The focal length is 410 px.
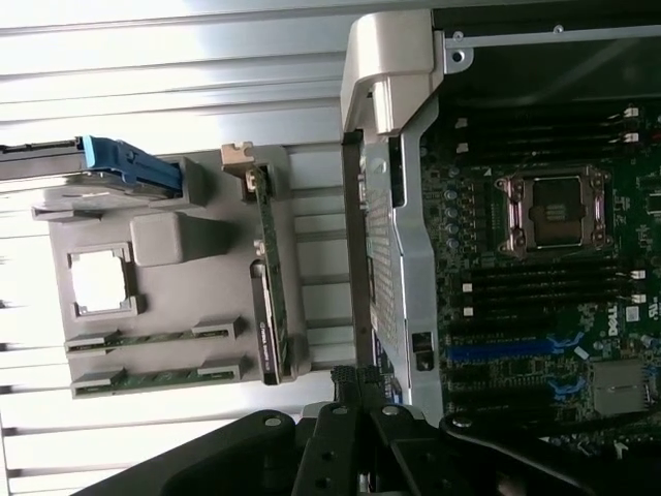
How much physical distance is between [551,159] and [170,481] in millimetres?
370

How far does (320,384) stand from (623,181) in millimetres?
324

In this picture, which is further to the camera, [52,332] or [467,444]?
[52,332]

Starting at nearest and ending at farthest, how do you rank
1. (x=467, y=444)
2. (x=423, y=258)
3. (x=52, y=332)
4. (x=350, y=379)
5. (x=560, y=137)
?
(x=467, y=444) → (x=350, y=379) → (x=423, y=258) → (x=560, y=137) → (x=52, y=332)

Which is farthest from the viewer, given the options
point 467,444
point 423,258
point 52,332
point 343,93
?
point 52,332

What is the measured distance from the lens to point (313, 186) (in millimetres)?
367

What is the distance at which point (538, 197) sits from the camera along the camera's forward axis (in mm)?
348

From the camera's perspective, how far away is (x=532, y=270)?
0.352m

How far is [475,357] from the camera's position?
1.169 ft

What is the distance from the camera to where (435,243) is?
0.351 m

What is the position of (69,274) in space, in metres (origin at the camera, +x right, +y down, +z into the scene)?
(-0.230, 0.019, 0.357)

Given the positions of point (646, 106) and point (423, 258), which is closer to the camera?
point (423, 258)

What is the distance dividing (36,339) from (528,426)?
453mm

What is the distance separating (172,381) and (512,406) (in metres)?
0.299

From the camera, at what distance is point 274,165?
0.330 meters

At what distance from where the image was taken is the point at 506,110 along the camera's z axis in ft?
1.124

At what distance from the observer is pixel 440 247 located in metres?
0.351

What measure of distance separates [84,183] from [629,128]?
1.348 ft

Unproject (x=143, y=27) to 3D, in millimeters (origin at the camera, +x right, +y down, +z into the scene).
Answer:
(-165, -201, 358)

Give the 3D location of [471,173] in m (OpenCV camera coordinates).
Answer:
(0.122, -0.069, 0.348)

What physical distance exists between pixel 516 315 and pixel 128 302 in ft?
1.107

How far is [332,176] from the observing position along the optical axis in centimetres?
36.7

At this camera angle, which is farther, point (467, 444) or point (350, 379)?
point (350, 379)
